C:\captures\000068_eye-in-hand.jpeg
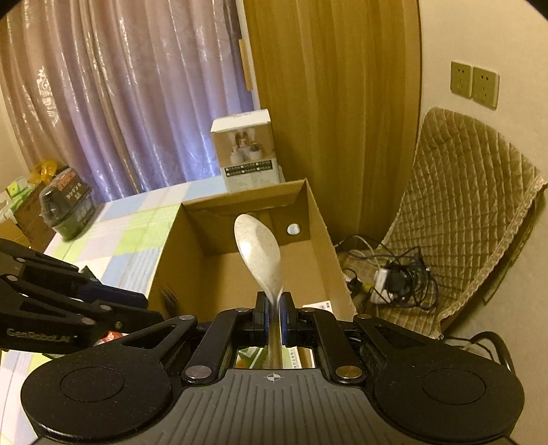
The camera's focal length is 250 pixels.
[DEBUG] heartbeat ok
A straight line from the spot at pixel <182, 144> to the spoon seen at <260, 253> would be 158 centimetres long.
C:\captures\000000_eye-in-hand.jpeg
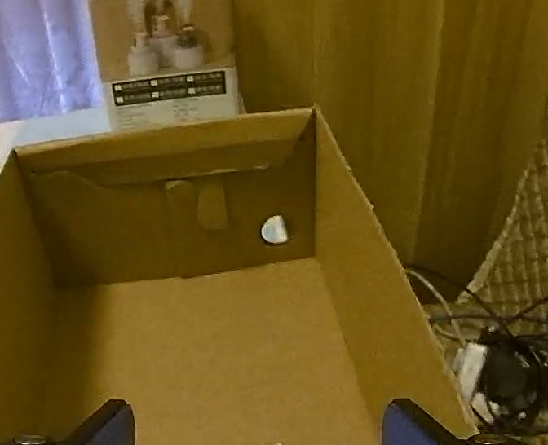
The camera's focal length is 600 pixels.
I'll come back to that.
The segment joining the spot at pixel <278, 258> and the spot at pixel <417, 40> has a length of 44 centimetres.
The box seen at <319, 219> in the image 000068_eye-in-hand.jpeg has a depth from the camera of 34 centimetres.
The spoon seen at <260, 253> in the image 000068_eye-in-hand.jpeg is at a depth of 14 centimetres.
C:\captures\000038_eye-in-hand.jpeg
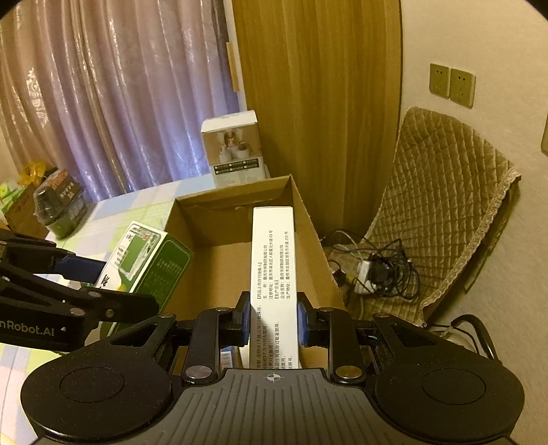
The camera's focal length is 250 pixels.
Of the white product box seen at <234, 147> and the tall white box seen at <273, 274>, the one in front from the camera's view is the tall white box.
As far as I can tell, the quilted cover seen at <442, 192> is 54 centimetres from the camera.
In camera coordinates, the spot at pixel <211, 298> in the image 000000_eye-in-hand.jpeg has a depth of 45 centimetres.
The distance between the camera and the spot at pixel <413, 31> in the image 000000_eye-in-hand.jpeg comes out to 76 centimetres.
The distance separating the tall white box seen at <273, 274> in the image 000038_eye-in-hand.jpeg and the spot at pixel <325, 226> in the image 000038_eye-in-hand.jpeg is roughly 88 centimetres.
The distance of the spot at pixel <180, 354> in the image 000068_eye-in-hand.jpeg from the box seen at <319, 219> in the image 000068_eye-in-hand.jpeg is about 29 centimetres.
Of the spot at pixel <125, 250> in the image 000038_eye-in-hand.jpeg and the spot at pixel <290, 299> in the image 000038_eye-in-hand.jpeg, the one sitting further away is the spot at pixel <125, 250> in the image 000038_eye-in-hand.jpeg.
